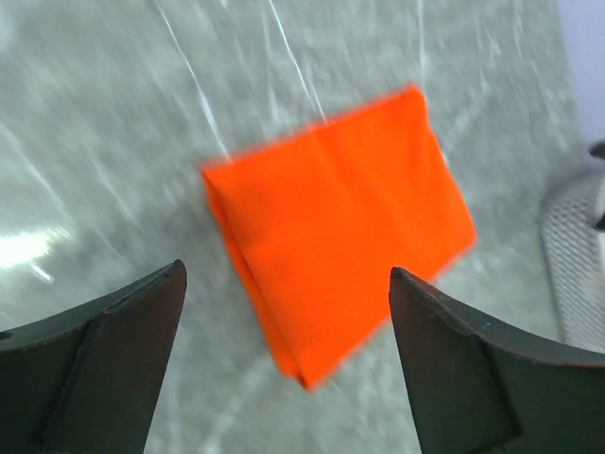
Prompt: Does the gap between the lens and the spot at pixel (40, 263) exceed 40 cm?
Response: no

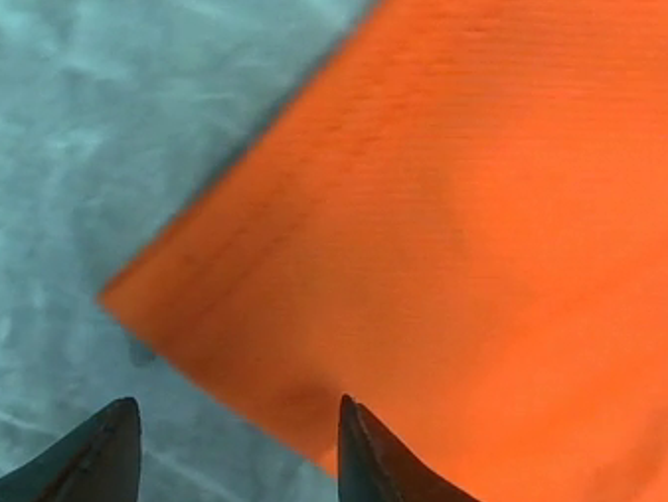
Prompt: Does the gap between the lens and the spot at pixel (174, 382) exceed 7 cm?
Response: yes

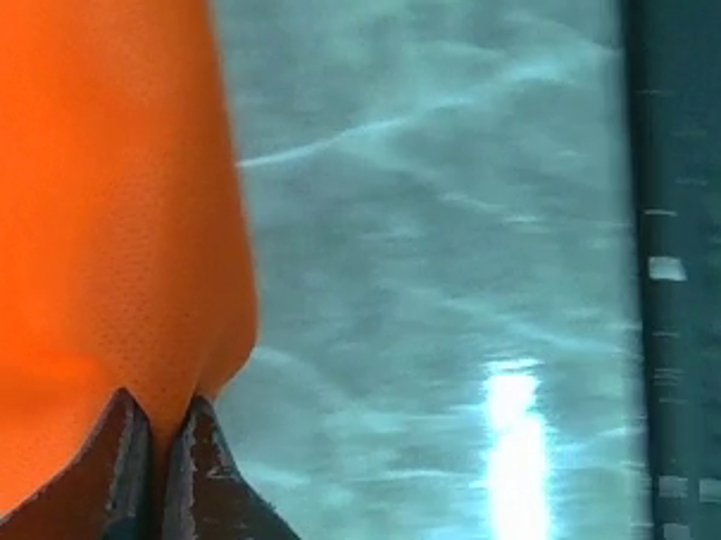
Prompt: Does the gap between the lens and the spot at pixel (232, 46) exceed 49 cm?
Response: no

